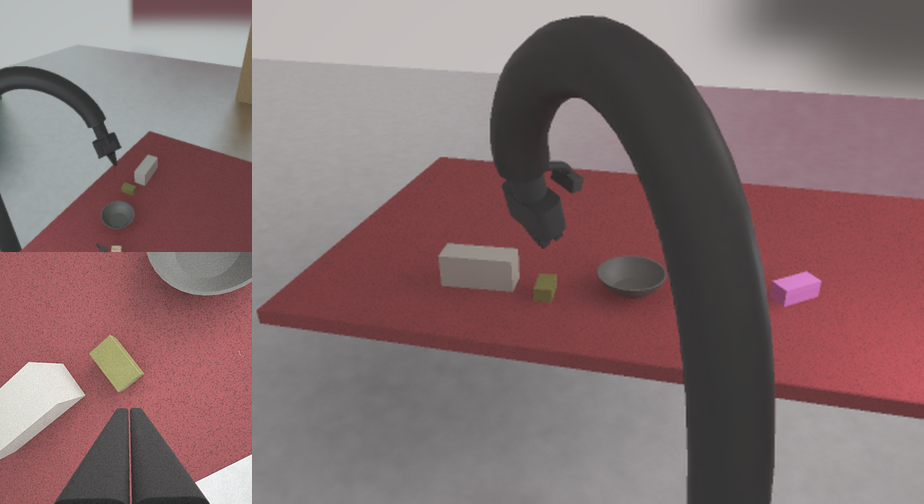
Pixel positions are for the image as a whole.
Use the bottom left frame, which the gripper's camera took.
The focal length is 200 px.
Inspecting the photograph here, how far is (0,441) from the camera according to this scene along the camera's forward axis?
8.03 inches

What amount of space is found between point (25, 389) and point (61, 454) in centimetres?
10.9

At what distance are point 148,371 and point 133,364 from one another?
2.6cm

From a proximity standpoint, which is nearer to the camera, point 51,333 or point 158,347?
point 158,347

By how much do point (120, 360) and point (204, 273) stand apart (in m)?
0.125

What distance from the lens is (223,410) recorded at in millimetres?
209

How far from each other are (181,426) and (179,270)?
16.8cm

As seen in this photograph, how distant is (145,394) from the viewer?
0.228 metres

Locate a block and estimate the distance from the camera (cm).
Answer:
(116, 363), 20.8 cm

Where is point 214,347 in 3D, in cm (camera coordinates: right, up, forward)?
(9.4, 3.2, 20.8)

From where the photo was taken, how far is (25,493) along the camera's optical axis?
0.273 metres

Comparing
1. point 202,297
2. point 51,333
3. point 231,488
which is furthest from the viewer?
point 231,488

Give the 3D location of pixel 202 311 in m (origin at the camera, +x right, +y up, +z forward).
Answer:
(0.082, 0.071, 0.209)

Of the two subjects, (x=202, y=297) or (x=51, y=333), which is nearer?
(x=202, y=297)

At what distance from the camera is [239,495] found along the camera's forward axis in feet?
2.960

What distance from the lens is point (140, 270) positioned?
0.223 metres

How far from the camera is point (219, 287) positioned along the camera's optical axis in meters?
0.186

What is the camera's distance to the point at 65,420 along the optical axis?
25.4 centimetres
